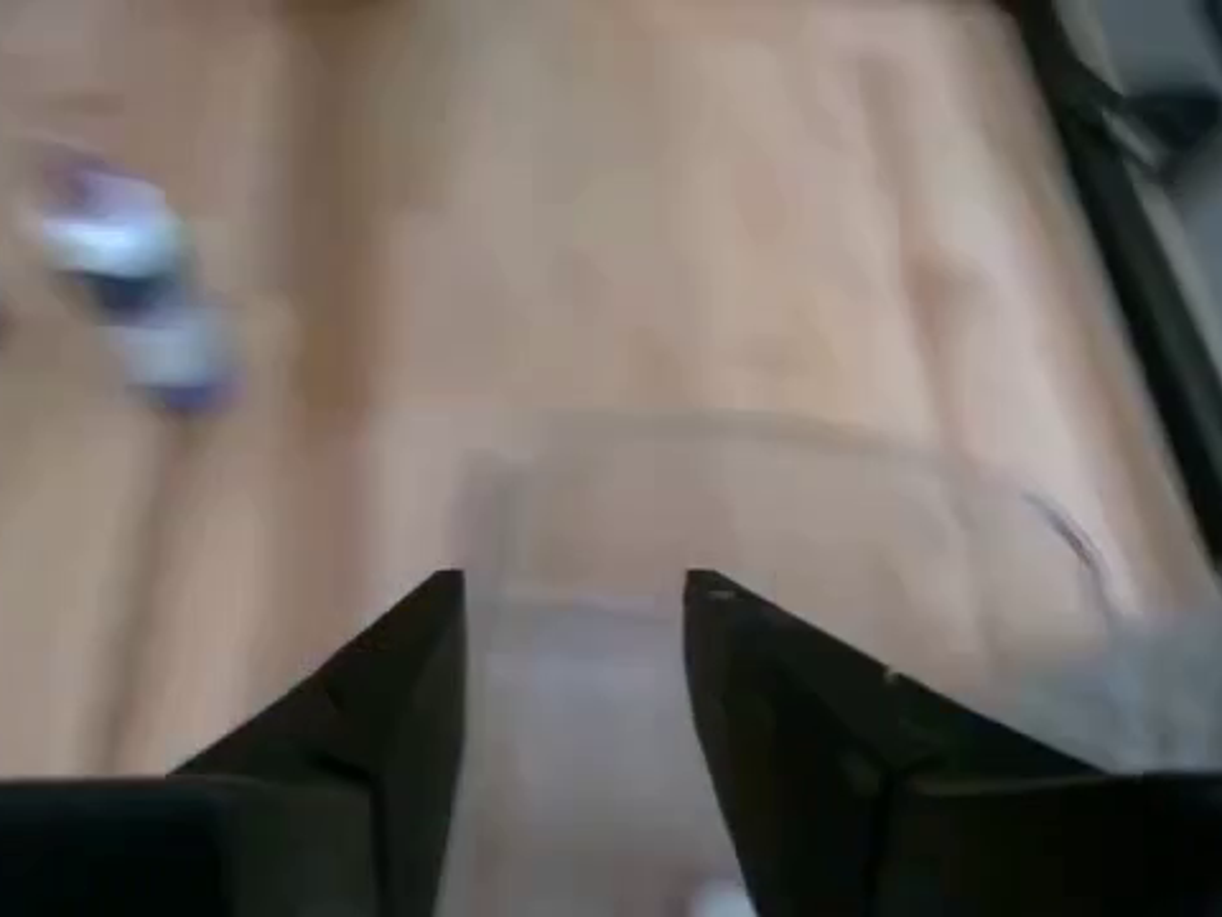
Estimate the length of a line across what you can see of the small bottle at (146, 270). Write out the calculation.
True size ≈ 3.4 cm
Edges: (89, 305), (183, 248)
Apparent size = sqrt((183 - 89)^2 + (305 - 248)^2) = 110 px
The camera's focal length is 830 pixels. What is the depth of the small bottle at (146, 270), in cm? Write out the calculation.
Distance = focal length * true size / apparent size = 830 * 3.4 / 110 = 25.7 cm
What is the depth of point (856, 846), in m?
0.064
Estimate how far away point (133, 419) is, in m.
0.314
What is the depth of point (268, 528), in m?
0.299
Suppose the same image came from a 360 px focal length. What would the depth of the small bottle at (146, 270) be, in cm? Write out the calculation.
Distance = focal length * true size / apparent size = 360 * 3.4 / 110 = 11.1 cm
